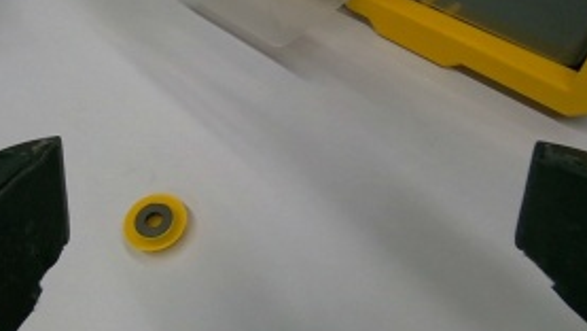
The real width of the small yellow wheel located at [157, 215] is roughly 3 cm.
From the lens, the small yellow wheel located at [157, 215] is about 22 cm away.
